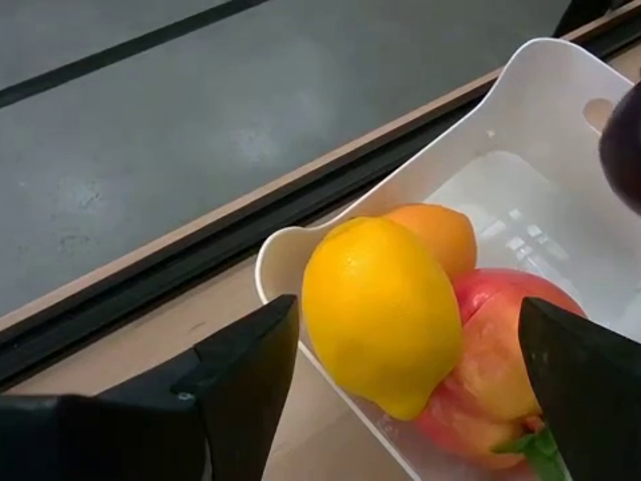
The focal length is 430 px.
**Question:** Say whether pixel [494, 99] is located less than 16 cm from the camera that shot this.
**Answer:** No

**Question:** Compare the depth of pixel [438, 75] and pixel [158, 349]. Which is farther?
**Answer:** Pixel [438, 75]

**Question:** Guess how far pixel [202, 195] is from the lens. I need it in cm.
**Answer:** 121.1 cm

